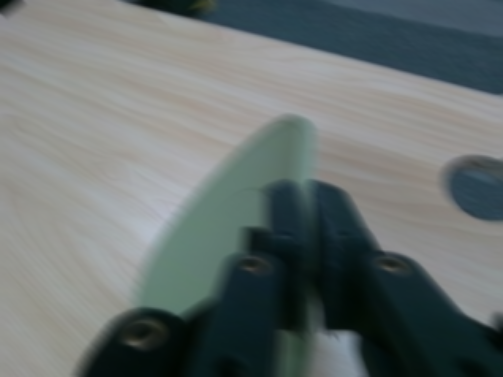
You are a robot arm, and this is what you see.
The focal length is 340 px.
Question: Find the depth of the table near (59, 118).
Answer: It's about 31.7 centimeters away.

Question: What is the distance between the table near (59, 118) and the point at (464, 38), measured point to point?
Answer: Roughly 125.2 centimeters in a straight line.

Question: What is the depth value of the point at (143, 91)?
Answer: Approximately 31.5 centimeters.

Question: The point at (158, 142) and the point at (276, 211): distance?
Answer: Around 21.1 centimeters.

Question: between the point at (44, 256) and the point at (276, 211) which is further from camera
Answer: The point at (44, 256), I'd say.

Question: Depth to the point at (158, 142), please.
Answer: Approximately 28.1 centimeters.

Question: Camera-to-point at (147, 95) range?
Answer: I'd estimate 31.3 centimeters.

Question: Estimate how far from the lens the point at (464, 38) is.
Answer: About 108.9 centimeters.

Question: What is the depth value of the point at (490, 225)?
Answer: About 19.9 centimeters from the camera.

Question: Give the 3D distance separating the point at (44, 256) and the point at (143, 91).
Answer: Approximately 15.9 centimeters.

